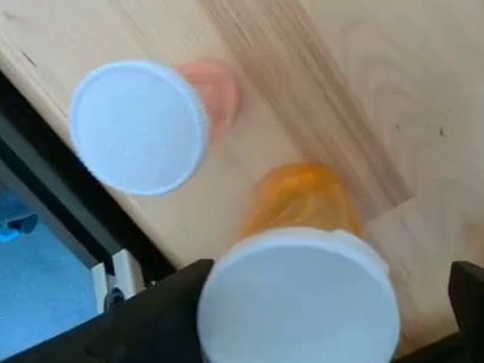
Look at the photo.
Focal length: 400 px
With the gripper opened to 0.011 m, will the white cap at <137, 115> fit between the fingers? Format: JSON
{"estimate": false}

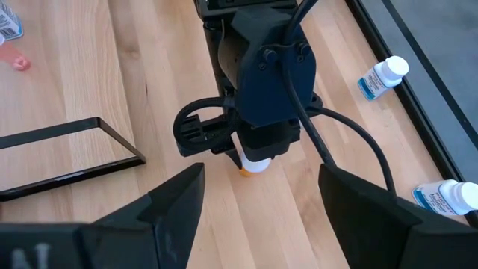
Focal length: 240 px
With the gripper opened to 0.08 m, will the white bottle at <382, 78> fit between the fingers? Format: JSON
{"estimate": true}

